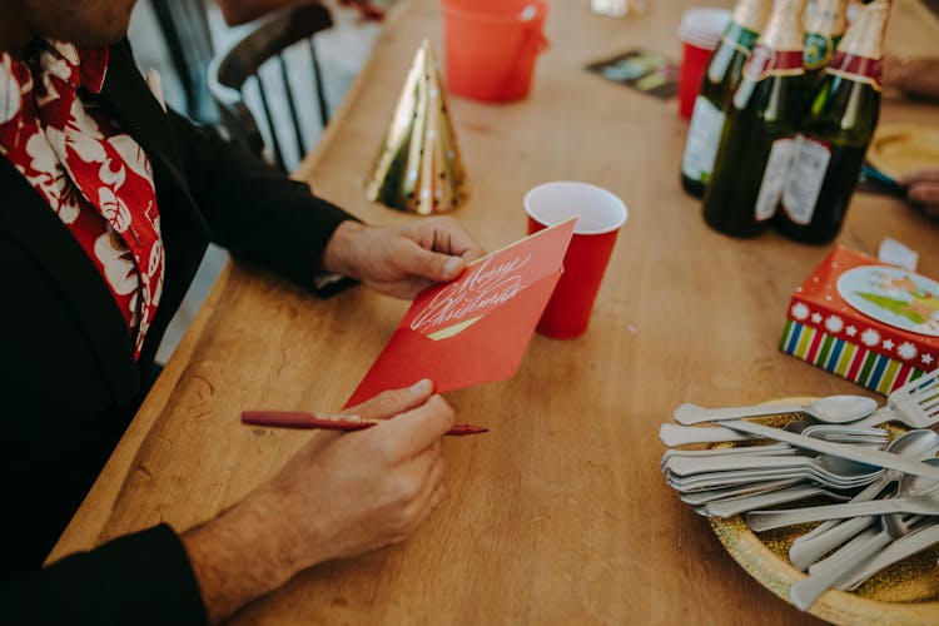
Give me the range from the camera to the gold party hat at <420, 148>. Round it.
=> roughly 82 cm
Could you estimate how far the red pen is from the camera? Round it.
=> roughly 52 cm
Order the red plastic cup at <580, 249> and point <246, 230> by distance to the camera: which is closest?
=> the red plastic cup at <580, 249>
Depth estimate for point <710, 329>, please. Round it.
=> roughly 71 cm
Could you estimate how far the plastic spoon at <815, 411> is from the camera? Round it.
=> roughly 57 cm
In this picture, how far from the camera is point <219, 175>? Round it.
=> roughly 76 cm
Give the depth of point <937, 180> relative to the camera. Round it.
=> roughly 86 cm
How far apart are the red pen at <329, 421> and the gold party hat at <420, 148> in real space, point to point? Round it.
=> roughly 38 cm
